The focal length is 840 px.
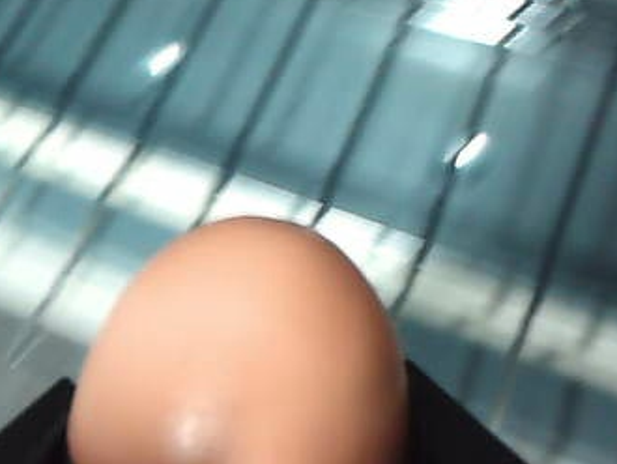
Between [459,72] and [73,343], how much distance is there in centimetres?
13.9

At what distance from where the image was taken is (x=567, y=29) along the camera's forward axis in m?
0.24

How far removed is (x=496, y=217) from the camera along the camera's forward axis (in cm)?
22.7

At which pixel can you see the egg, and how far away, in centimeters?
(236, 431), 8.9 centimeters

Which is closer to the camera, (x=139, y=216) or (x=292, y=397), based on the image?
(x=292, y=397)

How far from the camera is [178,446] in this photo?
0.09 meters

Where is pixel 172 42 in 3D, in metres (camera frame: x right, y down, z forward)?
(-0.043, -0.061, 0.265)

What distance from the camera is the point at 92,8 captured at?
276 mm

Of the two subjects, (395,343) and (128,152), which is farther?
(128,152)

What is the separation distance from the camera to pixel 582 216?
0.22 m

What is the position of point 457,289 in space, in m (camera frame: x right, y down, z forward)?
(0.035, 0.013, 0.202)

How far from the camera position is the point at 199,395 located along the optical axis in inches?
3.56

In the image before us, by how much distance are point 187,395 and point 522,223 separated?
0.15 metres

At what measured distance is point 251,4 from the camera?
26.5 cm

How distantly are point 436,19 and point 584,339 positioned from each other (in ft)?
0.34

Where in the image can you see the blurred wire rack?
(236, 66)

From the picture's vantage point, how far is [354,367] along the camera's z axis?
0.10 m

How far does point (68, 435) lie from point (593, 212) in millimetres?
164

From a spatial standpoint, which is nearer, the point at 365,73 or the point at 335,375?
the point at 335,375
